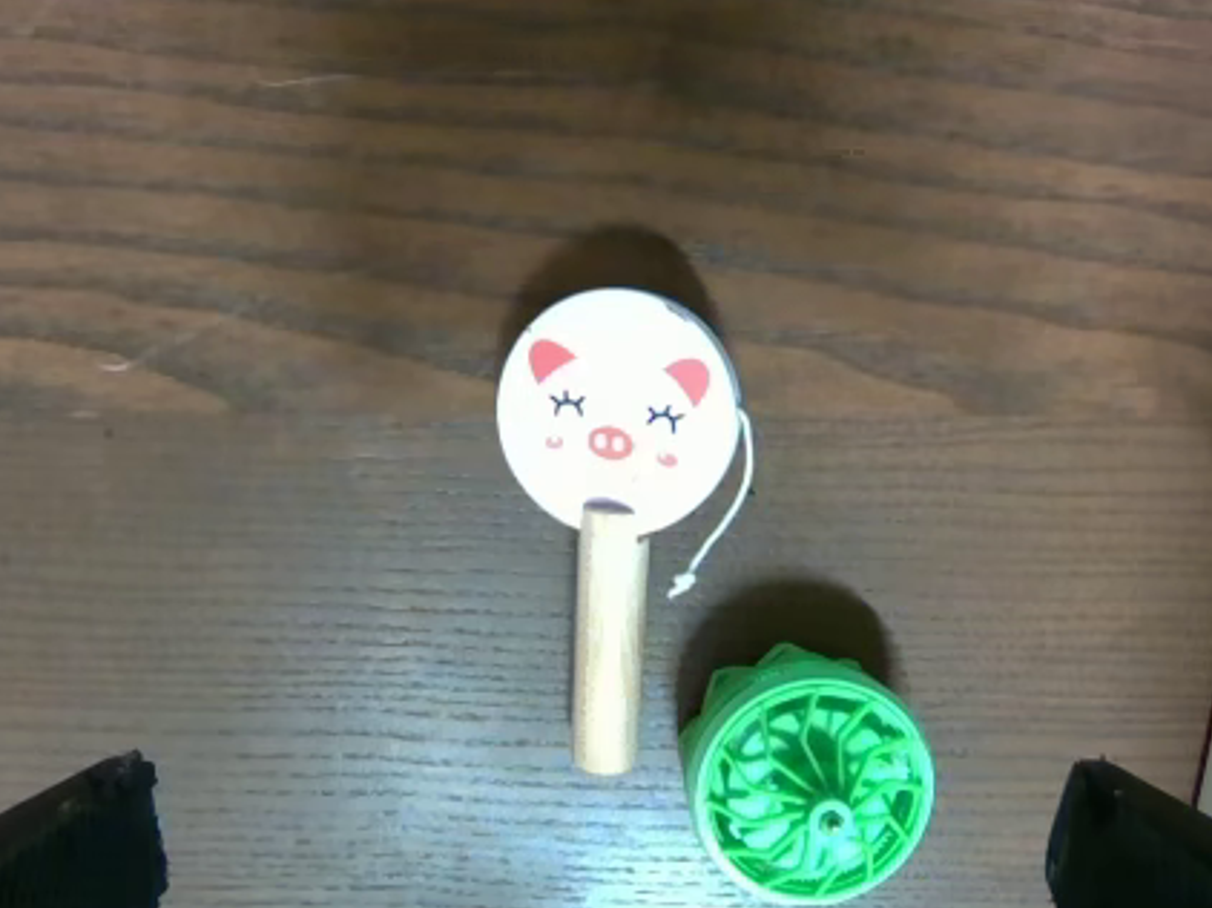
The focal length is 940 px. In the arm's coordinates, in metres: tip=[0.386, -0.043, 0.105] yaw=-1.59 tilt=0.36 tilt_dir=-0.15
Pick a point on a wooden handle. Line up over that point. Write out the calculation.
Wooden handle: pixel (616, 550)
Going straight down, the gripper lands at: (564, 579)
Error right in the image: about 0.010 m
Error up in the image: about 0.010 m
Image right, in the arm's axes = (cos(yaw), sin(yaw)) = (cos(-1.59), sin(-1.59)) = (-0.019, -1.000)
Image up, in the arm's axes = (-sin(yaw), cos(yaw)) = (1.000, -0.019)
Move = error right * image right + error up * image up = 0.010 * (-0.019, -1.000) + 0.010 * (1.000, -0.019) = (0.010, -0.010) m
Goal = tip + move = (0.386, -0.043) + (0.010, -0.010) = (0.396, -0.053) m
Length of the move = sqrt(0.010^2 + (-0.010)^2) = 0.014 m
Lined up to begin with (within 0.02 m)? 0.014 < 0.02, so yes
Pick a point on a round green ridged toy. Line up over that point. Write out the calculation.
Round green ridged toy: pixel (805, 754)
Going straight down, the gripper lands at: (564, 579)
Error right in the image: about 0.049 m
Error up in the image: about -0.031 m
Image right, in the arm's axes = (cos(yaw), sin(yaw)) = (cos(-1.59), sin(-1.59)) = (-0.019, -1.000)
Image up, in the arm's axes = (-sin(yaw), cos(yaw)) = (1.000, -0.019)
Move = error right * image right + error up * image up = 0.049 * (-0.019, -1.000) + (-0.031) * (1.000, -0.019) = (-0.032, -0.048) m
Goal = tip + move = (0.386, -0.043) + (-0.032, -0.048) = (0.354, -0.091) m
Length of the move = sqrt((-0.032)^2 + (-0.048)^2) = 0.058 m
Lined up to begin with (within 0.02 m)? 0.058 >= 0.02, so no
